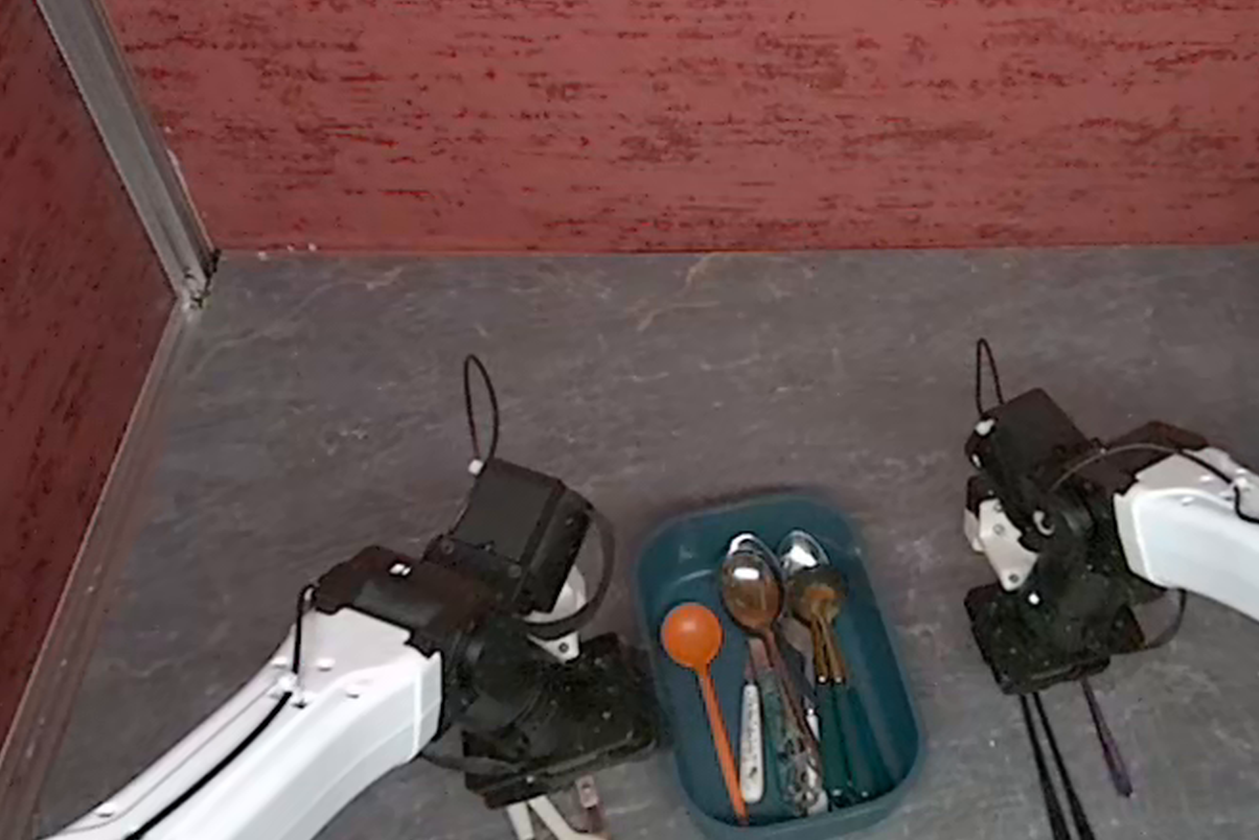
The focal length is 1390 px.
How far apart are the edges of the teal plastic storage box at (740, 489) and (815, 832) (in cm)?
23.8
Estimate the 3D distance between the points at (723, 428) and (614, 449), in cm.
8.9
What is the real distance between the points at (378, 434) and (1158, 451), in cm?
65.2
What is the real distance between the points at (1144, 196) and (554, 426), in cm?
54.7
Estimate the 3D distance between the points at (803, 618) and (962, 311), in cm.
34.4
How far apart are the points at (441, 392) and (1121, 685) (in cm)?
58.3
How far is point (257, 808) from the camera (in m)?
0.497
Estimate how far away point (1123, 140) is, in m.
1.171
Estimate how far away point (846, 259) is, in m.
1.244
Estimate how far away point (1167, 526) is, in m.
0.680
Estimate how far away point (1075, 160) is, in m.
1.188
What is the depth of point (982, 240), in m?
1.253
